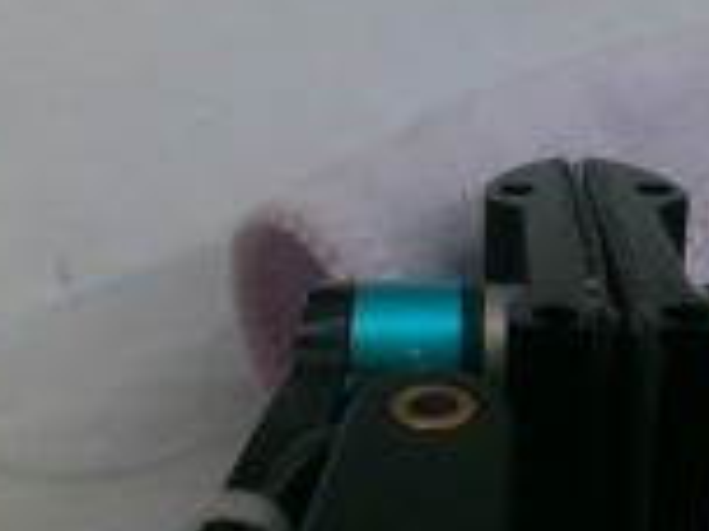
### The surface at x=198, y=221 — depth in millimeters? Just the number.
139

### The surface at x=454, y=337 — depth in millimeters? Just the number.
84

### The surface at x=398, y=505 — depth in millimeters? Just the number.
63

